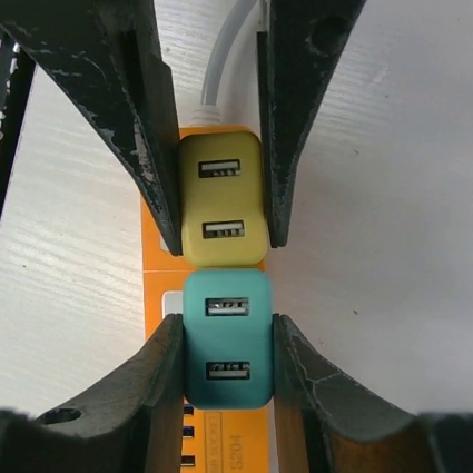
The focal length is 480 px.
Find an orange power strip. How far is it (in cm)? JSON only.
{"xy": [225, 445], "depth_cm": 18.9}
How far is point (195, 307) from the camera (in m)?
0.134
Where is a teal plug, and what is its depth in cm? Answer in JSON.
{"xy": [228, 294], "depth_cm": 13.4}
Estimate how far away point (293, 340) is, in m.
0.117
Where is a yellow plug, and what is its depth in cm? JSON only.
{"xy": [225, 239], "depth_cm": 14.2}
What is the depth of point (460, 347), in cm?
21.2
